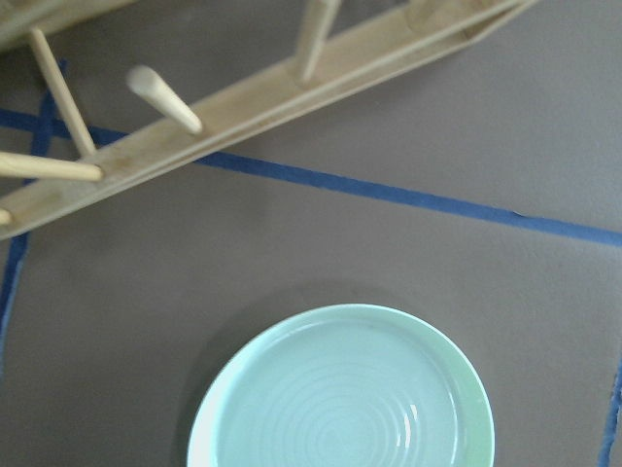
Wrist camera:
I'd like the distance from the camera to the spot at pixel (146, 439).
~274 millimeters

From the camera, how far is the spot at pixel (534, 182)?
~300 millimeters

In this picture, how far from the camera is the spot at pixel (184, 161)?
~249 millimeters

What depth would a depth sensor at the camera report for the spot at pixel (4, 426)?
~264 millimeters

